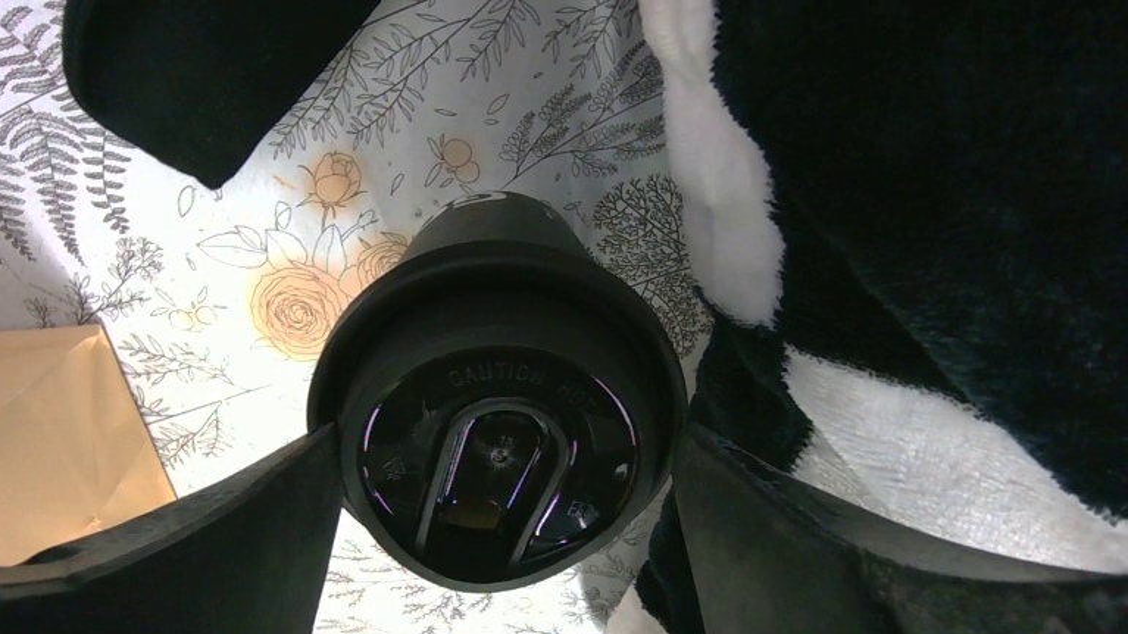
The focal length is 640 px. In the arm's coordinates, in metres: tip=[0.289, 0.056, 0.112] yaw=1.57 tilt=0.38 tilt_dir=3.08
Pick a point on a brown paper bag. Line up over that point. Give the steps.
Brown paper bag: pixel (21, 467)
Going straight down, the gripper lands at: (507, 438)
Offset right in the picture ≈ -0.158 m
Offset up in the picture ≈ -0.039 m
Picture right, in the arm's axes = (cos(yaw), sin(yaw)) = (cos(1.57), sin(1.57)) = (0.001, 1.000)
Picture up, in the arm's axes = (-sin(yaw), cos(yaw)) = (-1.000, 0.001)
Move = offset right · picture right + offset up · picture up = -0.158 · (0.001, 1.000) + (-0.039) · (-1.000, 0.001) = (0.039, -0.158) m
Target = tip + move = (0.289, 0.056) + (0.039, -0.158) = (0.328, -0.102) m
Distance to move = √(0.039² + (-0.158)²) = 0.163 m
Already lined up (within 0.02 m)? 0.163 ≥ 0.02, so no
